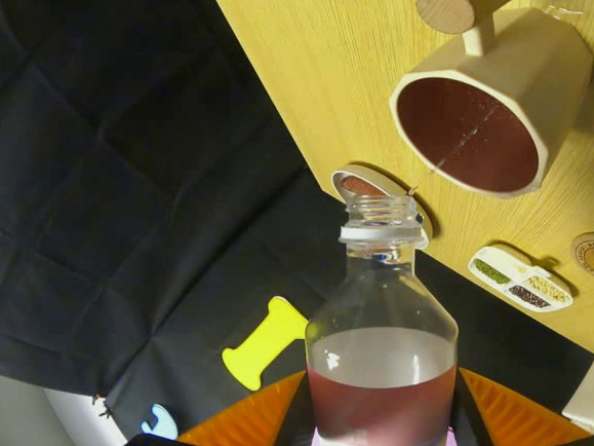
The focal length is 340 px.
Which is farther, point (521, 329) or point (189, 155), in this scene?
point (189, 155)

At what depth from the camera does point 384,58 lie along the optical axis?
0.291 m

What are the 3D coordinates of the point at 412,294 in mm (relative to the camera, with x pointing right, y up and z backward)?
(41, -30, -113)

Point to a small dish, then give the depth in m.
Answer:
[363, 185], 0.554 m

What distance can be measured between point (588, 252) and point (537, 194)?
9.5 centimetres

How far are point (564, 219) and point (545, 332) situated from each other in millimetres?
461

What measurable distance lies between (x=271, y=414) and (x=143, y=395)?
1274 millimetres

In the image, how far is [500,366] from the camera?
21.38 inches

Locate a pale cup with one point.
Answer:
(491, 114)

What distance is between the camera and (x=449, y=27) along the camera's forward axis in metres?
0.091

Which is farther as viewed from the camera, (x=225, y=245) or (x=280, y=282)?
(x=225, y=245)

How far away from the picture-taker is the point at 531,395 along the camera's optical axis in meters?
0.475

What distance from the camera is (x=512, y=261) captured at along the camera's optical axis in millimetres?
369

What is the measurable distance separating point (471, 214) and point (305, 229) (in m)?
0.623

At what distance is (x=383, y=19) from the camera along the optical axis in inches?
9.42

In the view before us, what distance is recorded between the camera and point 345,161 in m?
0.589

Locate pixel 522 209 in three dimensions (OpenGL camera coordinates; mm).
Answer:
(236, 20, -298)

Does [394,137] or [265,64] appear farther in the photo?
[265,64]

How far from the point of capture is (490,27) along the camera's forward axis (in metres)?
0.102
